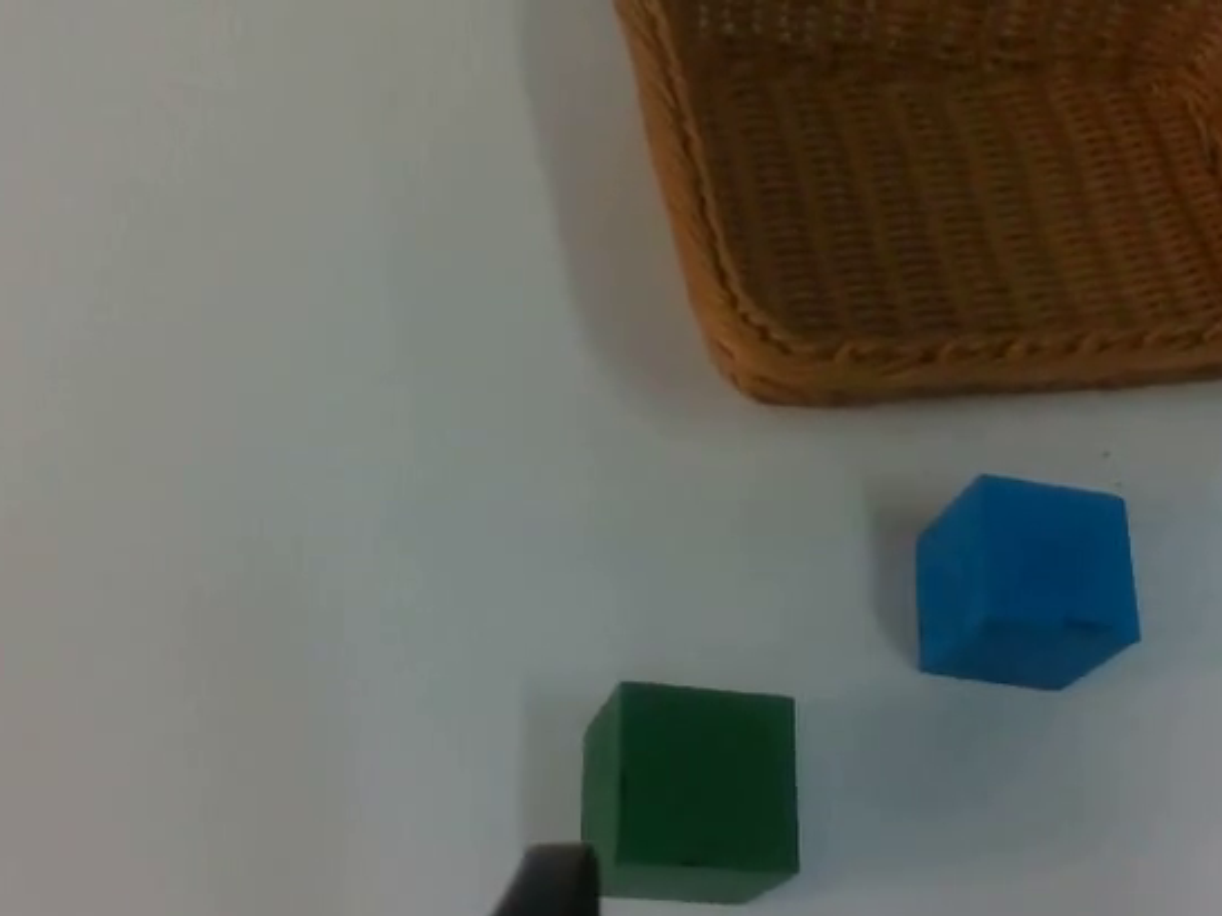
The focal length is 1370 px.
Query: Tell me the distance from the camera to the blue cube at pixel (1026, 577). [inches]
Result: 16.2in.
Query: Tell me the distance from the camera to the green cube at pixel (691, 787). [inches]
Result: 14.1in.
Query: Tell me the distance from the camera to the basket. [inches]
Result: 16.0in.
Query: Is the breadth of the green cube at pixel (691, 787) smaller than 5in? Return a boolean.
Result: True
